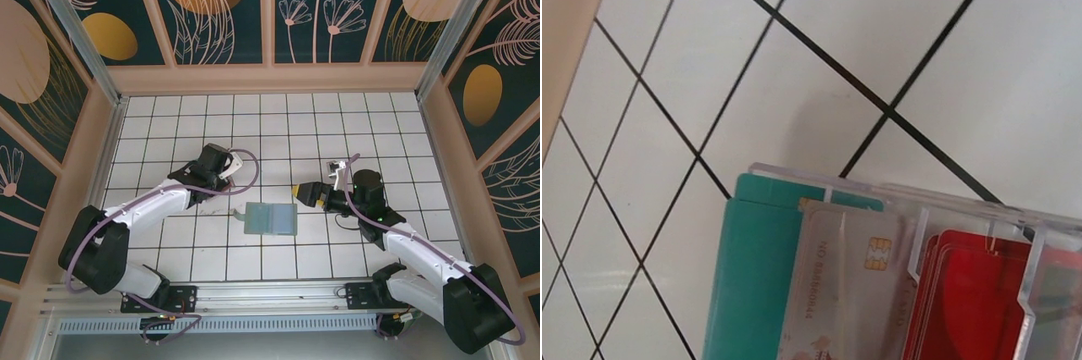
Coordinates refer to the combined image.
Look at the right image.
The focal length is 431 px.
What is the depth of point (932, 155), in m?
0.183
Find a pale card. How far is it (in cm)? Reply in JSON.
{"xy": [836, 291], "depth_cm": 14.4}
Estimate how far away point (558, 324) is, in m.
0.405
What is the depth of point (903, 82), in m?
0.192
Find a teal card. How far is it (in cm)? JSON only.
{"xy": [751, 291], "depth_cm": 15.3}
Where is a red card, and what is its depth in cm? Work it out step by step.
Pixel: (967, 323)
Endpoints: (912, 314), (1018, 338)
Size in pixels = sqrt((1018 - 912)^2 + (338 - 314)^2) = 109 px
Real size ≈ 3.2 cm
Depth = focal length * real size / size in pixels = 431 * 3.2 / 109 = 12.7 cm
